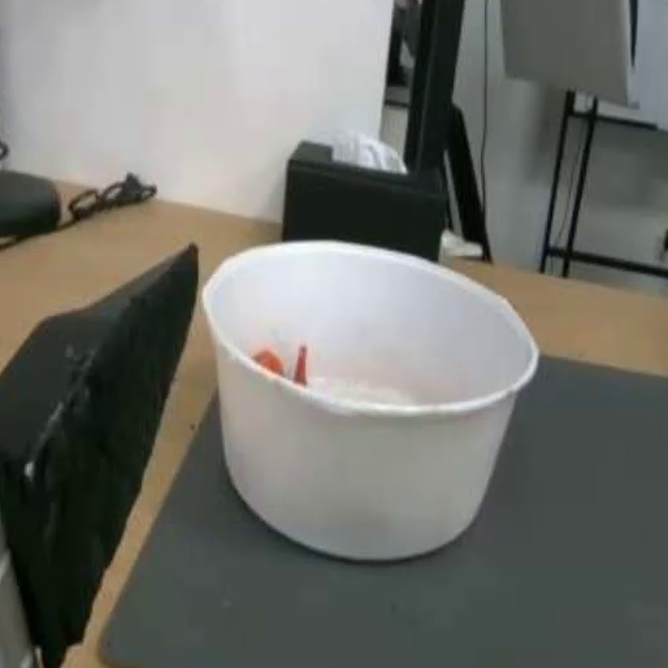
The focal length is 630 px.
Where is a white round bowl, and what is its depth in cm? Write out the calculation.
Pixel: (367, 464)
Edge pixels: (215, 341), (496, 457)
Span in the image = sqrt((496 - 215)^2 + (457 - 341)^2) = 304 px
Physical span: about 18.4 cm
Distance from the camera = focal length * physical span / span in the image = 630 * 18.4 / 304 = 38.1 cm
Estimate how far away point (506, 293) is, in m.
0.84
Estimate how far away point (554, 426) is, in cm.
56.0
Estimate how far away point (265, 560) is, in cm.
38.7
